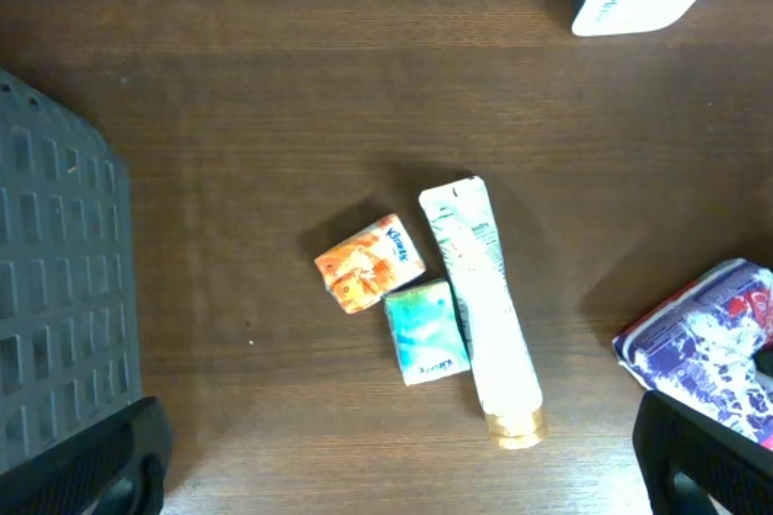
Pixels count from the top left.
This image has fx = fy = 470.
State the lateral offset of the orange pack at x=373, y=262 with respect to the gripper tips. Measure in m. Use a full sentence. The sideways correction needed to align the end effector with the orange pack at x=373, y=262 is 0.026 m to the left.
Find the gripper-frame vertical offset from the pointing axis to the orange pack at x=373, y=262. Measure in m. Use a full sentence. In the gripper's own frame, the vertical correction needed to align with the orange pack at x=373, y=262 is 0.098 m down.
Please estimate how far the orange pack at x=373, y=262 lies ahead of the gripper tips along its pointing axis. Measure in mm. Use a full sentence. Projected onto the approach axis, the distance from the fingertips to the orange pack at x=373, y=262 comes to 261 mm.
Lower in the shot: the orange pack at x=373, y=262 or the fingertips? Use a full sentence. The fingertips are lower in the shot.
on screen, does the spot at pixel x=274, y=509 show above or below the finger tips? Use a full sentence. The spot at pixel x=274, y=509 appears below the finger tips in the picture.
